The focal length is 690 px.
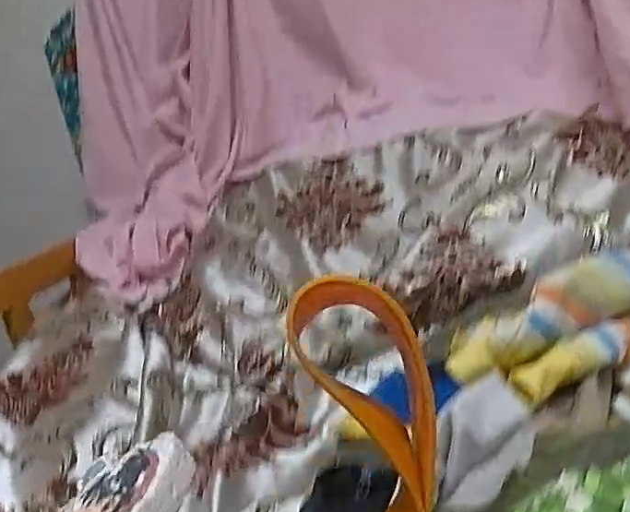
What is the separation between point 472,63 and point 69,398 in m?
0.826

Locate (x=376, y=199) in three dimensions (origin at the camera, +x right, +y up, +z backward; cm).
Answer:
(7.5, 7.1, -85.3)

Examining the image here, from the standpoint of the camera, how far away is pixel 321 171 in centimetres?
93.3

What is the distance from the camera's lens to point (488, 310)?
620mm

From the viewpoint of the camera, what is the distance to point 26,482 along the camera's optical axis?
18.97 inches

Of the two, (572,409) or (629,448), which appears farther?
(572,409)

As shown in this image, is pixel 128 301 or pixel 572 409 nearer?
pixel 572 409

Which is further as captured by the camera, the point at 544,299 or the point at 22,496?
the point at 22,496

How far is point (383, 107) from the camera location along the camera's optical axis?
981 millimetres

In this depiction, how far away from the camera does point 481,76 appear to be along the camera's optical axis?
1083 millimetres

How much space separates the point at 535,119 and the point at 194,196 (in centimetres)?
57.7

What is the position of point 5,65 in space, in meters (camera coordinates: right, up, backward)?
(-0.726, 0.479, -1.461)

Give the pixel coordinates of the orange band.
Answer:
[406, 465]

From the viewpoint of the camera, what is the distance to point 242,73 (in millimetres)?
1222

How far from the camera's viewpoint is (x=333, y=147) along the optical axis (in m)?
0.963

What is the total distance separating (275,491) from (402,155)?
544 mm

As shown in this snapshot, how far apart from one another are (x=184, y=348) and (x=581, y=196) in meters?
0.470

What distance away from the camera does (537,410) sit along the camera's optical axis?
1.201 ft
